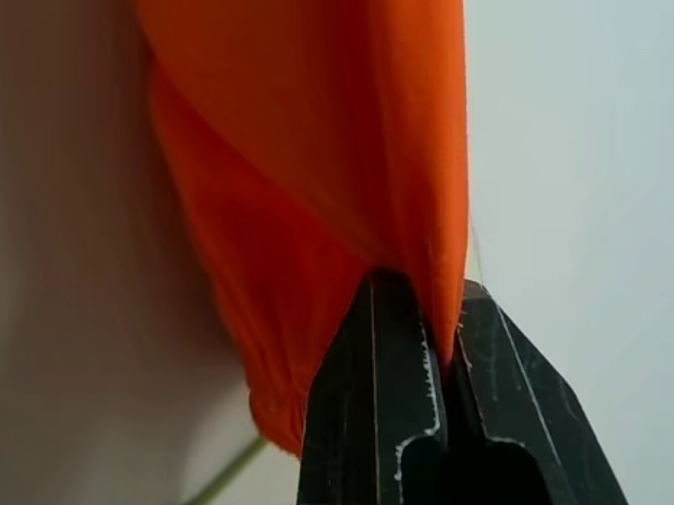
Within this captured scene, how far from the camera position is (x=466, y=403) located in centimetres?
6.2

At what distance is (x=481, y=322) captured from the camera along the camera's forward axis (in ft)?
0.23

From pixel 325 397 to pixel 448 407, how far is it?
14 millimetres

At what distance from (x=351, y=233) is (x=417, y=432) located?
31 mm

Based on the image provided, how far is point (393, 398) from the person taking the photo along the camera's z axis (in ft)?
0.20

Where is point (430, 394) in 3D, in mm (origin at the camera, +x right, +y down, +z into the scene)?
(10, 16, 62)

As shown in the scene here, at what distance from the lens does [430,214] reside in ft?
0.22

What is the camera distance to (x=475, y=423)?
6.0 centimetres

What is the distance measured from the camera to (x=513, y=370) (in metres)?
0.07

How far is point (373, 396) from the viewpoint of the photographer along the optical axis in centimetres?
6.2

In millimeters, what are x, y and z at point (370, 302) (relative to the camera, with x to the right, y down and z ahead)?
(4, 6, 70)

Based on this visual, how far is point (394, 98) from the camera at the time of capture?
0.07 metres

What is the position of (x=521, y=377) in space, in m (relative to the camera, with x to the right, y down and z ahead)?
(0.021, 0.014, 0.065)

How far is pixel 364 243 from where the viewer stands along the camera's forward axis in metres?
0.08

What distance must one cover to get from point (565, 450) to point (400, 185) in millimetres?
35
